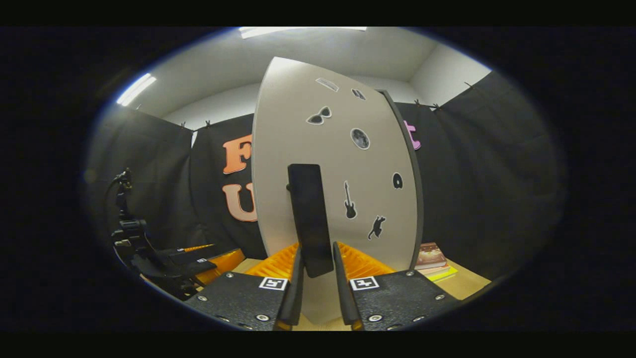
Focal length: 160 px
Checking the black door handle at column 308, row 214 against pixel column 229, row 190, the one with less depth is the black door handle at column 308, row 214.
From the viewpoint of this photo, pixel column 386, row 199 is 205 mm away.
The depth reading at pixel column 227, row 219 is 686 mm.
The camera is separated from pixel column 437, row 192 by 767 mm.
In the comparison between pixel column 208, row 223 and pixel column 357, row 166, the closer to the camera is pixel column 357, row 166.
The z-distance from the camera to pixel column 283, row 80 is 150 mm.
